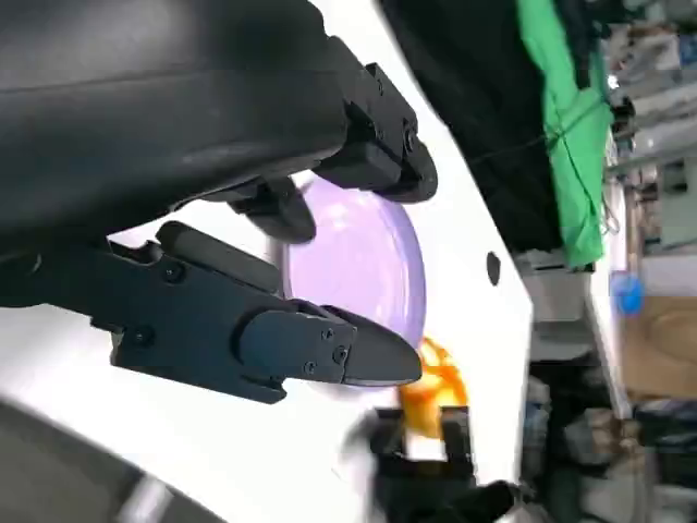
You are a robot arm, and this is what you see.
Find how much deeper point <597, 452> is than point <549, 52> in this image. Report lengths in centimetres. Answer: Estimated 91.7 centimetres.
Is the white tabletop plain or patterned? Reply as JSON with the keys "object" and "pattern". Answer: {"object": "tabletop", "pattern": "plain"}
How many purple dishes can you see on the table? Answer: Just one
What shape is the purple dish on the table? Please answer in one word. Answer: Round
